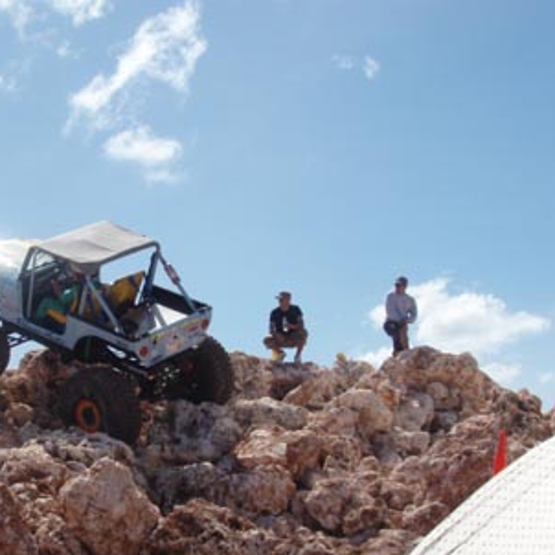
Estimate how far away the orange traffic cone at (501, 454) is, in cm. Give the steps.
Edge pixels: (503, 428), (499, 472)
Actual size ≈ 28.8 cm
Apparent size = sqrt((503 - 499)^2 + (472 - 428)^2) = 44 px
Focal length ≈ 1130 px
Depth = focal length * actual size / apparent size = 1130 * 28.8 / 44 = 739.6 cm
